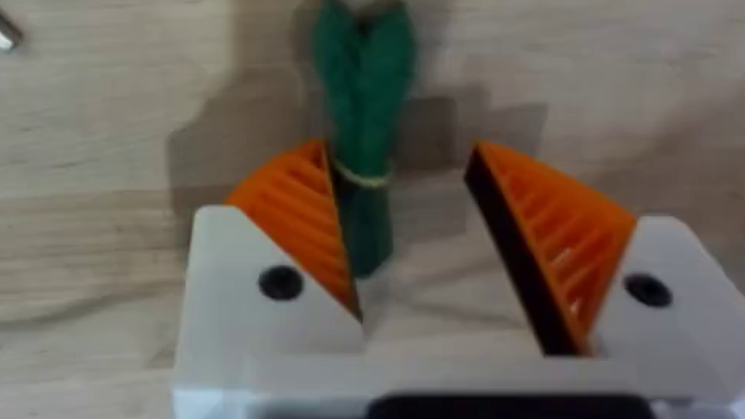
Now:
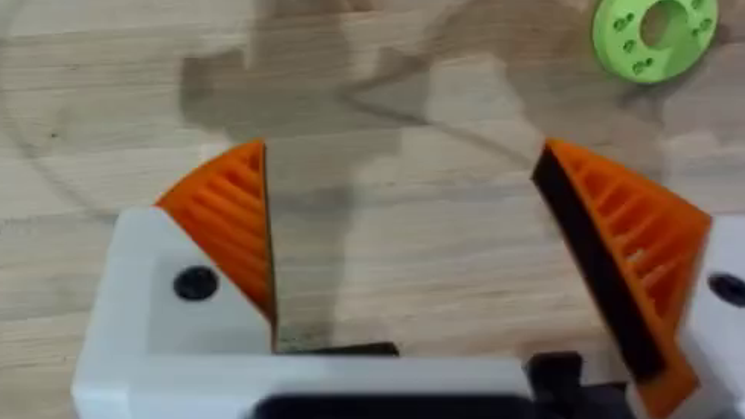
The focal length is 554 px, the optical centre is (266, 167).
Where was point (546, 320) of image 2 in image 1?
out of view
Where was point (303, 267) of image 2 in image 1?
out of view
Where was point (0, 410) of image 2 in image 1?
out of view
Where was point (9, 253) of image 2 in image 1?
out of view
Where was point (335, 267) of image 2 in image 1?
out of view
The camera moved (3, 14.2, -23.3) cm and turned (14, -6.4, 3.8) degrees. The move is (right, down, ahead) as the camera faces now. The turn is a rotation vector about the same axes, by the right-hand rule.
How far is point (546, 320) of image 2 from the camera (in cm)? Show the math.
Match in image 1: out of view, so can't triangulate
Depth ~ 45.7 cm
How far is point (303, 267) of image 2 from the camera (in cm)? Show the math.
Match in image 1: out of view, so can't triangulate
Depth ~ 43.6 cm
